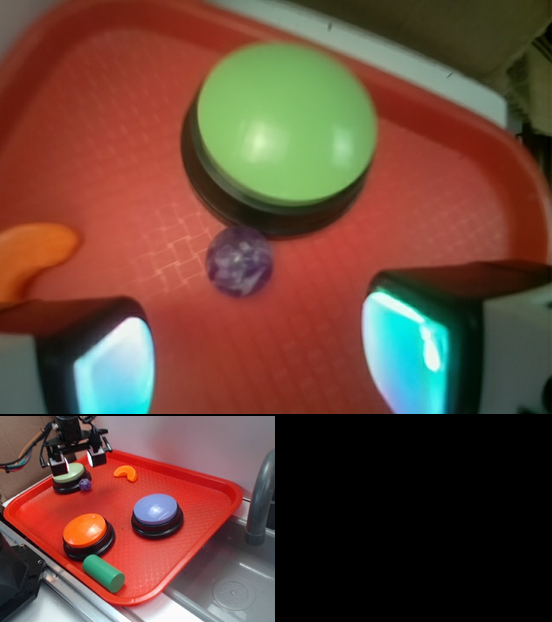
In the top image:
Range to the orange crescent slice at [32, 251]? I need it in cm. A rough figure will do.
10

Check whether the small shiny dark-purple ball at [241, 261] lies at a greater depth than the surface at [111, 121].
No.

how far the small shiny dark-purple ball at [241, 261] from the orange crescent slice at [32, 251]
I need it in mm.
84

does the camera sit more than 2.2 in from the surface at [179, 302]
Yes.

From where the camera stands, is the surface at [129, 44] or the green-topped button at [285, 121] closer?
green-topped button at [285, 121]

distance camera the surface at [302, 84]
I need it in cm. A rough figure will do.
11

